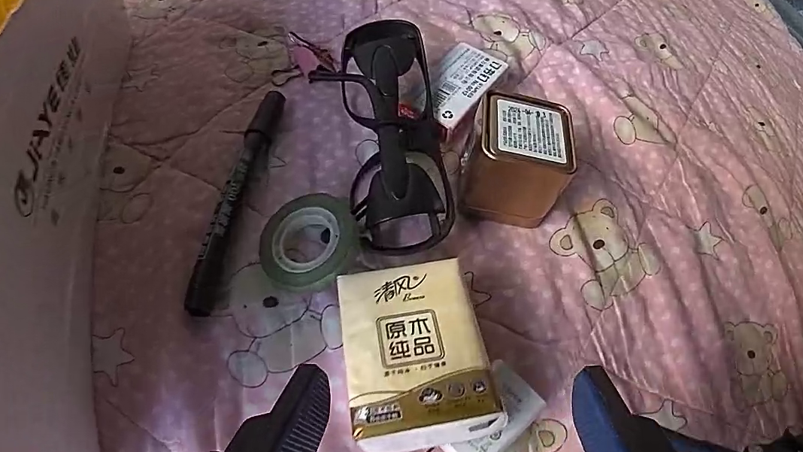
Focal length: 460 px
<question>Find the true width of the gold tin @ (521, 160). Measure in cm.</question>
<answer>About 5 cm.</answer>
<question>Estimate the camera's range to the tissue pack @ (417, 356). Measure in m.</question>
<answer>About 0.16 m.</answer>
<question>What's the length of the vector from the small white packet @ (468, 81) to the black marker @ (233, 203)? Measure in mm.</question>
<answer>About 154 mm.</answer>
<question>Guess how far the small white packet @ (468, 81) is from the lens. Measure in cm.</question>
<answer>About 27 cm.</answer>
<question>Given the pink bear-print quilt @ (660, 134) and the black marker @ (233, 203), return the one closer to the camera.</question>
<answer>The black marker.</answer>
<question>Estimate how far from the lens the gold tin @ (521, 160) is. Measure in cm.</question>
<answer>About 21 cm.</answer>
